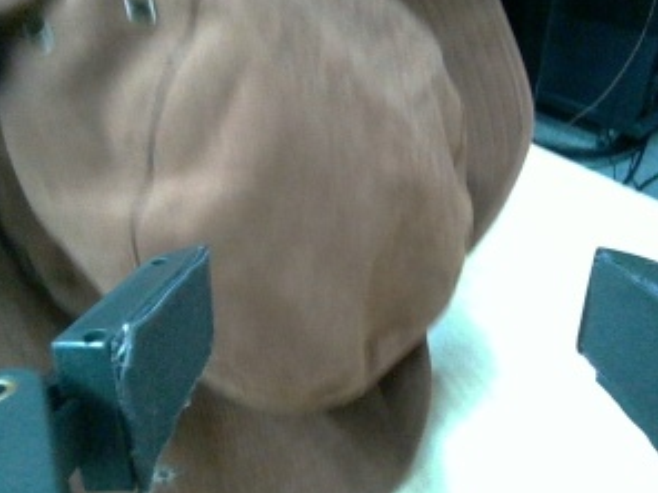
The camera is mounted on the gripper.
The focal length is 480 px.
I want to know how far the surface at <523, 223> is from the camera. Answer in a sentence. From the look of it, the surface at <523, 223> is 41.7cm from the camera.
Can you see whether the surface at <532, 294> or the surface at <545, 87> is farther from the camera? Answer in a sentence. Between the surface at <545, 87> and the surface at <532, 294>, the one that lies farther from the camera is the surface at <545, 87>.
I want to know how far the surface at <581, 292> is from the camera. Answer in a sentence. From the viewpoint of this photo, the surface at <581, 292> is 35.0cm away.
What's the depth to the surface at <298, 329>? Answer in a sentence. From the look of it, the surface at <298, 329> is 19.5cm from the camera.
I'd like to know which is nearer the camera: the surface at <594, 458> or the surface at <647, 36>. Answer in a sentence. Of the surface at <594, 458> and the surface at <647, 36>, the shallower in depth is the surface at <594, 458>.
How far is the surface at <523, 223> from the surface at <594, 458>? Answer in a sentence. A string stretched from the surface at <523, 223> to the surface at <594, 458> would measure 21.0cm.
